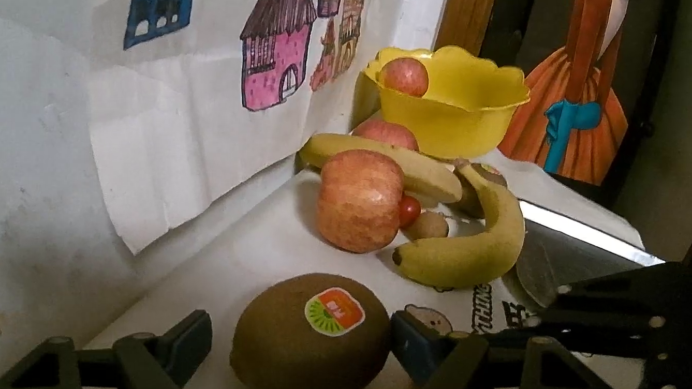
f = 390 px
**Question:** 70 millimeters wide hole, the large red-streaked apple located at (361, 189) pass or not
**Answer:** yes

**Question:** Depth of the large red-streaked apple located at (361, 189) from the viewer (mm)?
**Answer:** 227

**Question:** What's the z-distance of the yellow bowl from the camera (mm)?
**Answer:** 373

